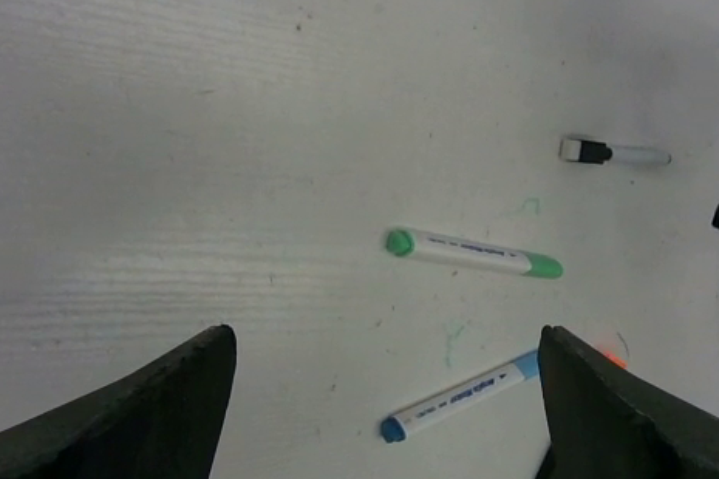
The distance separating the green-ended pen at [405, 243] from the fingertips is 0.136 m.
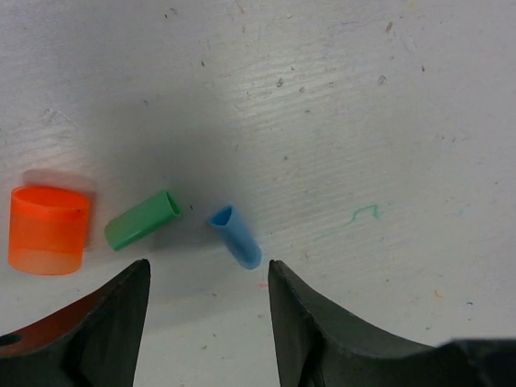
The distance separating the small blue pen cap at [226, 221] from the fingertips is 0.021 m.
